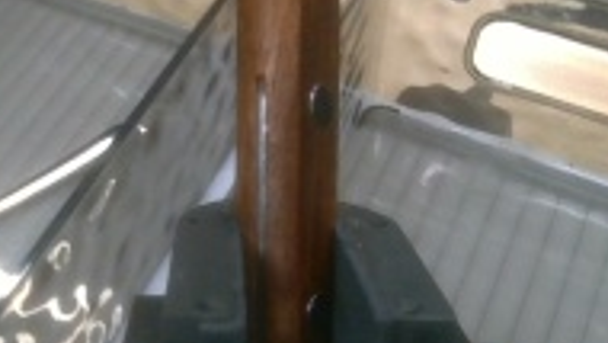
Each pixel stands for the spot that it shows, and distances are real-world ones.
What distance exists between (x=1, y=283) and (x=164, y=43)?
4.95 inches

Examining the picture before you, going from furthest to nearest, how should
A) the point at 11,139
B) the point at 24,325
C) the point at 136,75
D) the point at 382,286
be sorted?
the point at 136,75 > the point at 11,139 > the point at 24,325 > the point at 382,286

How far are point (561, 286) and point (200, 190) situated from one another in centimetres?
12.8

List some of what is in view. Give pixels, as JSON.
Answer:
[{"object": "brown handle", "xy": [286, 68]}]

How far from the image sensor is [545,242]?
9.97 inches

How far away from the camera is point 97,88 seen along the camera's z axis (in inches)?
11.34

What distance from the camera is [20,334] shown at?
0.545 ft

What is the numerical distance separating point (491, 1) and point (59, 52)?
18.0 cm

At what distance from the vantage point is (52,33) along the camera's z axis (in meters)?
0.31

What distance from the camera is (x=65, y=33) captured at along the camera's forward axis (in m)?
0.31

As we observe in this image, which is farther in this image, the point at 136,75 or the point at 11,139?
the point at 136,75

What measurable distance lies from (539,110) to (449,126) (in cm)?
3.4

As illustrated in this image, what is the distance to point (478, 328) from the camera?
235mm

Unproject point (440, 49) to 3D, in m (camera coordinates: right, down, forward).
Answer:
(0.046, -0.042, 0.252)

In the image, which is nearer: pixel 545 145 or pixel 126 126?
pixel 126 126

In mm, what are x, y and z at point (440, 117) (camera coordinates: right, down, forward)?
(51, -21, 278)

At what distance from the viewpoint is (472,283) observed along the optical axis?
0.24 meters

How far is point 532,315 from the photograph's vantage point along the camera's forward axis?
0.781ft
